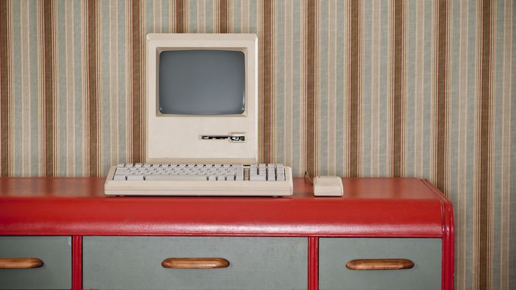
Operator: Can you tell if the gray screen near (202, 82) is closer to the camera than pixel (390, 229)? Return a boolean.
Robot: false
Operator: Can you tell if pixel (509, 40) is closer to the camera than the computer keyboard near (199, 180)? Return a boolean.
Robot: false
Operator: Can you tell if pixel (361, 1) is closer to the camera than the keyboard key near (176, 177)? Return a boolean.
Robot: false
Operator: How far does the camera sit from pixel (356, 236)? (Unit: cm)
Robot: Estimated at 135.4 cm.
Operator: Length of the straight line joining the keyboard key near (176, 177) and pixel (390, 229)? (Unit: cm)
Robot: About 45.1 cm.
